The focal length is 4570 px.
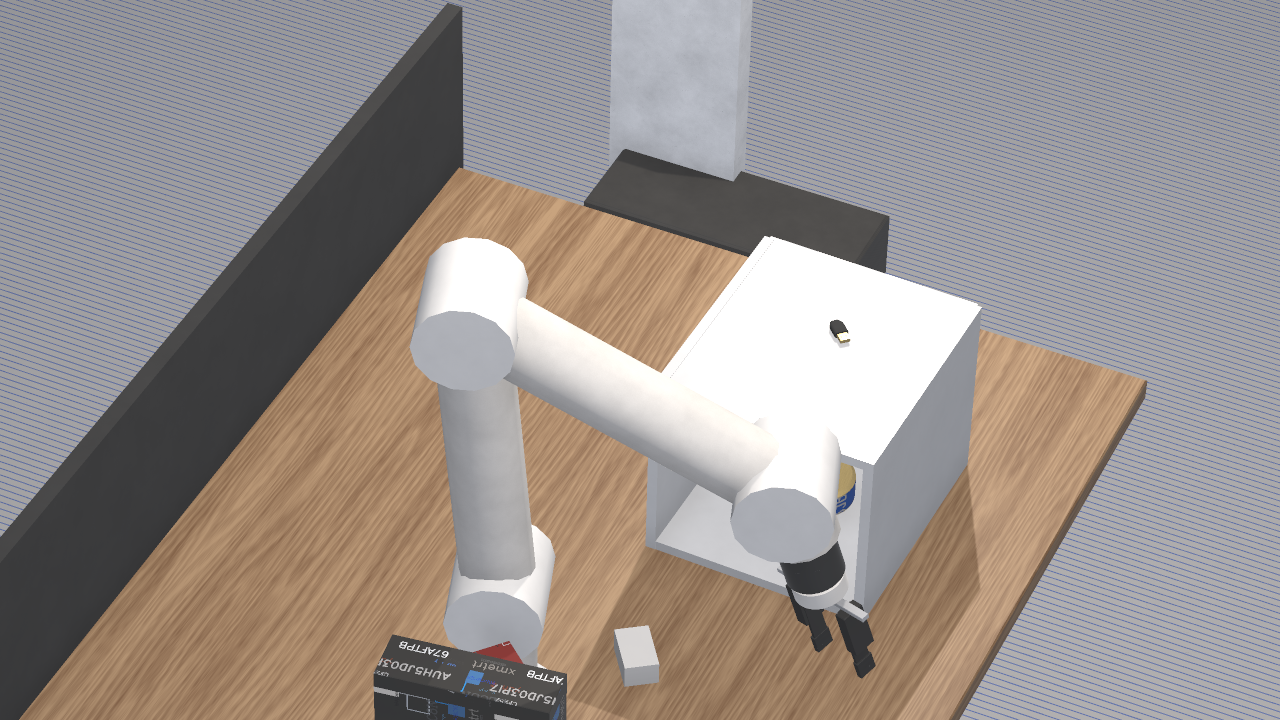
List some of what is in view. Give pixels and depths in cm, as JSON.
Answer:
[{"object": "plug", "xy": [839, 331], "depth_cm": 504.9}]

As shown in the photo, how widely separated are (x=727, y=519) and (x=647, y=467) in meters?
0.13

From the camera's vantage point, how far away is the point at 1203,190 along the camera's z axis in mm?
7123

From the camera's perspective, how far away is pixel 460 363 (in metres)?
4.52

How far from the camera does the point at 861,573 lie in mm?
5007

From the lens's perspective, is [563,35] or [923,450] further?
[563,35]

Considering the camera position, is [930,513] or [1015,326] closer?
[930,513]

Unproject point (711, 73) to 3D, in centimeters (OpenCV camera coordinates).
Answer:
(9.5, -37.9, 604.5)

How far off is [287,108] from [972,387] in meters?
2.31

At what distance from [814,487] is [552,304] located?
93.0cm

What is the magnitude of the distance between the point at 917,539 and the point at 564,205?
2.340ft

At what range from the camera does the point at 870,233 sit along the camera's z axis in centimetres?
606.9

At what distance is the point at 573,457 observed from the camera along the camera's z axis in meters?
5.25

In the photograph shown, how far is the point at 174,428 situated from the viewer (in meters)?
5.07

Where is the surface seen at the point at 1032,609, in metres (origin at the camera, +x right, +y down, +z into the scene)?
(0.551, 0.350, 6.410)

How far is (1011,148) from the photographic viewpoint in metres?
7.19

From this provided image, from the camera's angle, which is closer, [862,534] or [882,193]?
[862,534]

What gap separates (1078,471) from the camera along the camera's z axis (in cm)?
524.8
